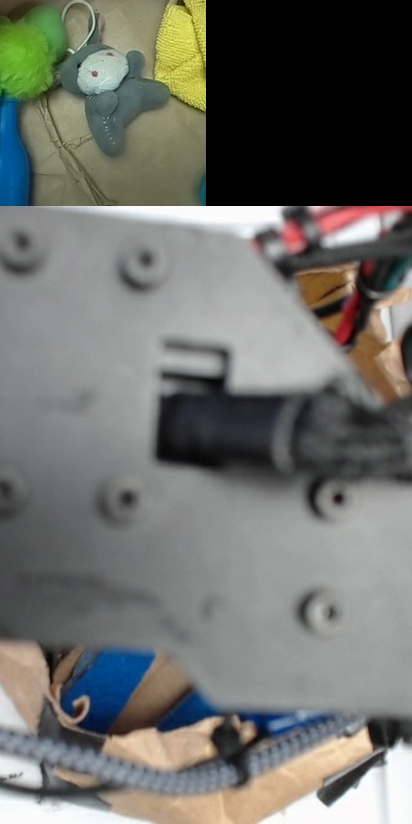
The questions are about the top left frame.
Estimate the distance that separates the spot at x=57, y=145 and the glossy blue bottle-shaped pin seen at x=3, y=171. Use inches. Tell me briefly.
Estimated: 1.6 in.
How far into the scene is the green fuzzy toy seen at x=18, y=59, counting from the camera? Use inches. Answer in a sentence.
Its depth is about 6.4 in.
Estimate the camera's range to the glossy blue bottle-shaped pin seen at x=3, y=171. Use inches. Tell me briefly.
Close to 7.0 in.
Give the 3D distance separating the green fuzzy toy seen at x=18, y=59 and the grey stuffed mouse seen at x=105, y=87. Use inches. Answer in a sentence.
I'd say 1.9 in.
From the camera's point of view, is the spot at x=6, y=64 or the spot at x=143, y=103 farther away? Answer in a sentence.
The spot at x=143, y=103 is farther.
